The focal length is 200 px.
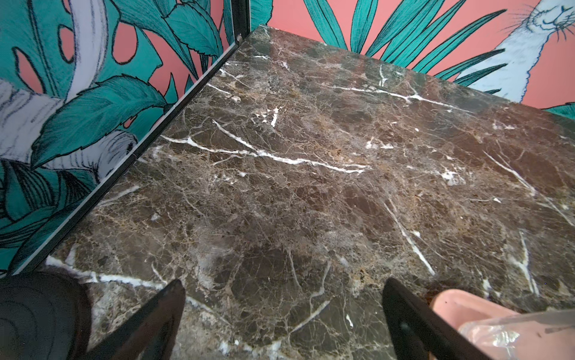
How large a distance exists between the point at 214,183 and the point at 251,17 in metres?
0.41

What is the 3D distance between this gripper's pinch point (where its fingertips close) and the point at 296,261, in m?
0.12

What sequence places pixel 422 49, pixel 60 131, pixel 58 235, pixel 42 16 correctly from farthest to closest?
pixel 422 49 > pixel 58 235 > pixel 60 131 > pixel 42 16

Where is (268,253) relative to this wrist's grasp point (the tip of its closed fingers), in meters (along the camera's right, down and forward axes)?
(-0.013, 0.028, 0.120)

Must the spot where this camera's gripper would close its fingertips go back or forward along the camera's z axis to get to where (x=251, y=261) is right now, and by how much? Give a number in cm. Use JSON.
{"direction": "forward", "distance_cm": 11.4}

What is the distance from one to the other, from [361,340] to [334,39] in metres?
0.49

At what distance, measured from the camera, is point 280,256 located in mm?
214

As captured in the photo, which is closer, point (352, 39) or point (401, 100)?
point (401, 100)

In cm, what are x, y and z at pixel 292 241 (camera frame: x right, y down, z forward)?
(1.2, 6.9, 22.3)

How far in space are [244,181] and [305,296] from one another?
0.14 metres

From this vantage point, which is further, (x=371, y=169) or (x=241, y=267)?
(x=371, y=169)

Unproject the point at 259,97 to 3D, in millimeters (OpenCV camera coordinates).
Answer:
(-36, -118, 336)

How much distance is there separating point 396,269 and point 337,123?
0.20m

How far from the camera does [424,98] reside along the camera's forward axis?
0.38 metres

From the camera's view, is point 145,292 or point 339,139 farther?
point 339,139

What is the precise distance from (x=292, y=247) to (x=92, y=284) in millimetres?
190

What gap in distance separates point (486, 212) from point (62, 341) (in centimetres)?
45.7

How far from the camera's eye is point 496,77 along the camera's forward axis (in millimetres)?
396

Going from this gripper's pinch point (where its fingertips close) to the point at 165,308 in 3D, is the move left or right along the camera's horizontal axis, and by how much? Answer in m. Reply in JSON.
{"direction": "left", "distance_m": 0.045}

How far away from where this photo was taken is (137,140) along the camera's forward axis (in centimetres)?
32.2

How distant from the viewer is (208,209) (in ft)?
0.76

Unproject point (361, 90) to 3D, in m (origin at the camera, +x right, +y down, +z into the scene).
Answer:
(0.148, -0.144, 0.372)

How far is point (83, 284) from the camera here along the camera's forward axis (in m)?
0.18

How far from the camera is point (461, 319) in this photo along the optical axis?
195 millimetres

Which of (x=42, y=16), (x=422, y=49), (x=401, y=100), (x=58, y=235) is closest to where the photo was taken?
(x=42, y=16)

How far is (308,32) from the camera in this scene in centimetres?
45.1

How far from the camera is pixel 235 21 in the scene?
18.25 inches
